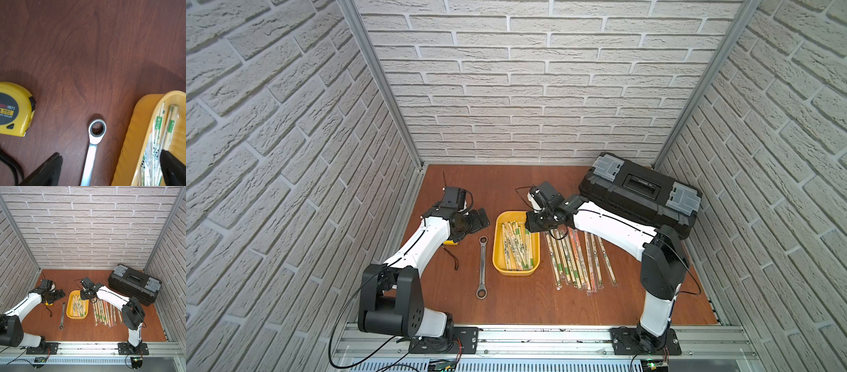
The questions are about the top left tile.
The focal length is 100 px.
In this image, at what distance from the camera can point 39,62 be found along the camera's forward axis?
16.2cm

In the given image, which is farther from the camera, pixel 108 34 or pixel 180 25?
pixel 180 25

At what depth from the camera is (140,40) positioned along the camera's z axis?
190 mm

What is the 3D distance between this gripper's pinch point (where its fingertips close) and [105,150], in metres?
0.113

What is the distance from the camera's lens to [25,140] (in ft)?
0.550

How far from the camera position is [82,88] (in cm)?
17.6

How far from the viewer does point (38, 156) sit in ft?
0.567

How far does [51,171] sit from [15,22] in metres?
0.168

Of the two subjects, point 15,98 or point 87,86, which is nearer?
point 15,98

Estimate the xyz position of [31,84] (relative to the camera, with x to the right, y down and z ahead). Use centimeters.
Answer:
(-8.2, -1.1, 16.2)

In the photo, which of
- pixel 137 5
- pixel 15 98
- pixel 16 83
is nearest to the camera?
pixel 15 98

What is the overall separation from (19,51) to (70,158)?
165 millimetres

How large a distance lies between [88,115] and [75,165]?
8.3cm

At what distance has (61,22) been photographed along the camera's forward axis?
16.3cm

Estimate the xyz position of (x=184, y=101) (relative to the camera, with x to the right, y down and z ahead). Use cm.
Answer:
(18.3, 1.5, 17.7)

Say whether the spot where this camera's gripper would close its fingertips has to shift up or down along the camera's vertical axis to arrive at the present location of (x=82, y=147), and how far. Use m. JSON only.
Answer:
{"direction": "down", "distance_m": 0.035}

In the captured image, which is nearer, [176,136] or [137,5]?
[137,5]

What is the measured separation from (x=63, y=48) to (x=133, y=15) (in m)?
0.139

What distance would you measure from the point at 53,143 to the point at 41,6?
18.3cm

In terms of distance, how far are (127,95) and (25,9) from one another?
0.188 meters

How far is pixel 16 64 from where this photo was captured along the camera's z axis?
0.158m

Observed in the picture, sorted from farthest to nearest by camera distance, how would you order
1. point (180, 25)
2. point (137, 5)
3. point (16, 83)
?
point (180, 25) > point (137, 5) > point (16, 83)

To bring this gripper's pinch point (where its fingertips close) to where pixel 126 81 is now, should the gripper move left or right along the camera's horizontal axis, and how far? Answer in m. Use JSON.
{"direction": "right", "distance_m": 0.045}

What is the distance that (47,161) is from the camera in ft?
0.283

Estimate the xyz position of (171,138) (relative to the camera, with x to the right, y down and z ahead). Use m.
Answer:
(0.182, 0.100, 0.212)

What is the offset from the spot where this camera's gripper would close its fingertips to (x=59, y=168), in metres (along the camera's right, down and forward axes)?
(-0.046, 0.009, 0.002)

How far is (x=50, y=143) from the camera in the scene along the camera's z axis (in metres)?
0.174
